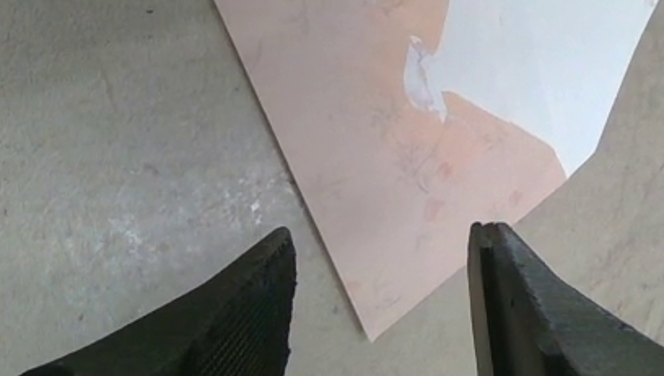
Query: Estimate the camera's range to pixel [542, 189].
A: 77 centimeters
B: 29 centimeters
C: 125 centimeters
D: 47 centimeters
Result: B
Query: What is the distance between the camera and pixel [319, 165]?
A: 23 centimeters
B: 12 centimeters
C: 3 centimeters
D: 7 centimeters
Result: A
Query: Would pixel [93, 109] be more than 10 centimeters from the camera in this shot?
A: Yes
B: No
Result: A
